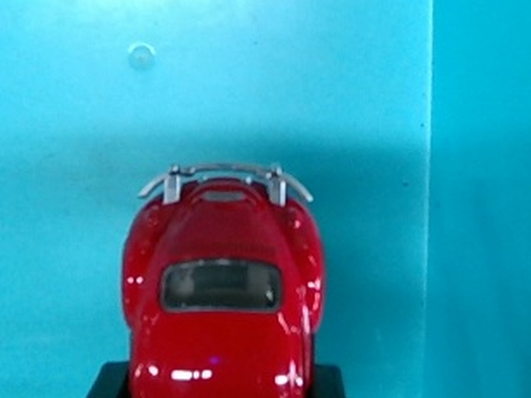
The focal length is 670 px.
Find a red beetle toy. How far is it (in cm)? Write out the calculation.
Pixel: (223, 250)
Opposite edges: (129, 369), (309, 370)
Size in the image = sqrt((309 - 129)^2 + (370 - 369)^2) = 180 px
True size: about 3.4 cm
Distance from the camera = focal length * true size / size in the image = 670 * 3.4 / 180 = 12.7 cm
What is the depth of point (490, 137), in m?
0.209
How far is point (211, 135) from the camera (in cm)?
25.8
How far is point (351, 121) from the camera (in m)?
0.259
